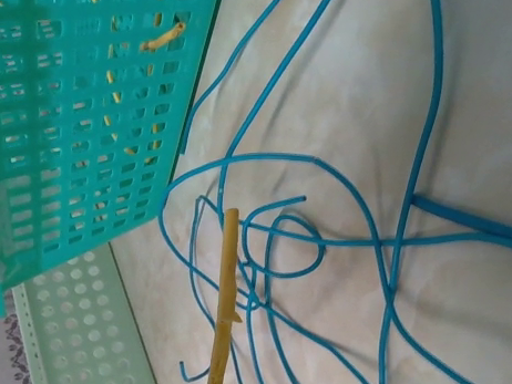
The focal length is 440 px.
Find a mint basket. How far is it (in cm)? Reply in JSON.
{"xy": [83, 344], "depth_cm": 34.5}
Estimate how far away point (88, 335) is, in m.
0.350
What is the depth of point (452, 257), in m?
0.109
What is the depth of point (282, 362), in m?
0.183
